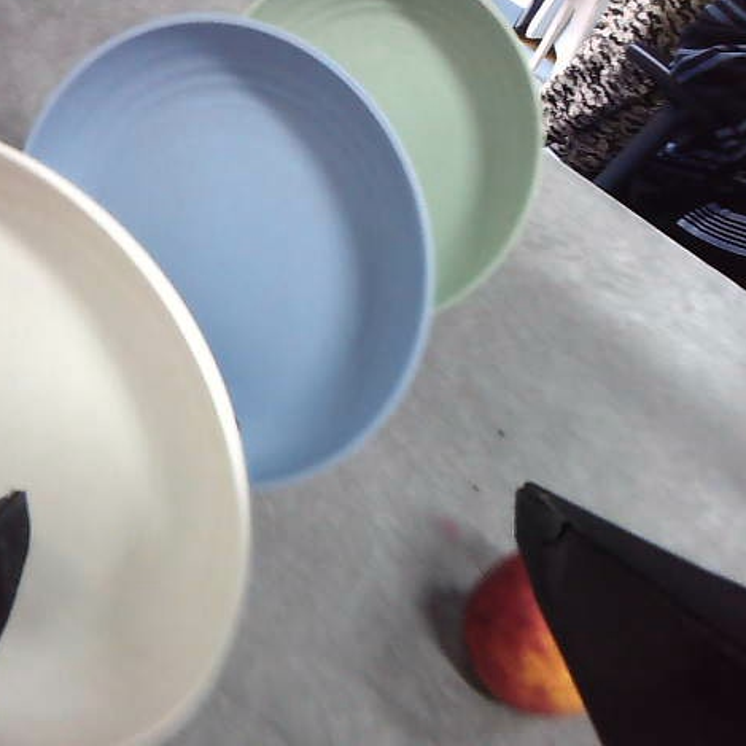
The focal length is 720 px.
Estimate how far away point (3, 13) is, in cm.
55.6
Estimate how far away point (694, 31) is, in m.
1.189
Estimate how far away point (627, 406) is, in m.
0.532
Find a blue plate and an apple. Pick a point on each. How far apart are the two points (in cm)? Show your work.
Blue plate: pixel (247, 161), depth ≈ 31.8 cm
Apple: pixel (511, 643), depth ≈ 32.3 cm
Difference in the image plane ≈ 24.4 cm
Depth difference = 32.3 - 31.8 = 0.5 cm
Straight-line distance = √(difference in the image plane² + depth difference²) = √(24.4² + 0.5²) = 24.4 cm
